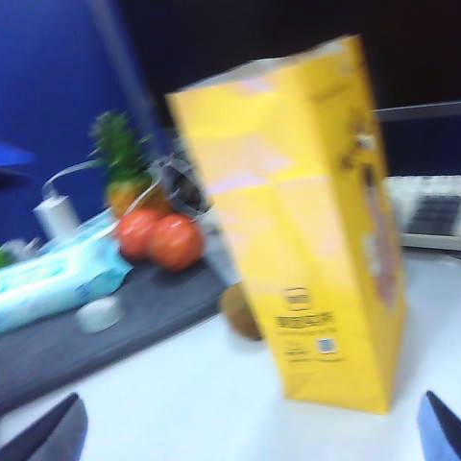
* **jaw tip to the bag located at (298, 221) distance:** 207 mm
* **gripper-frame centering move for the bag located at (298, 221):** right: 8 mm; down: 70 mm
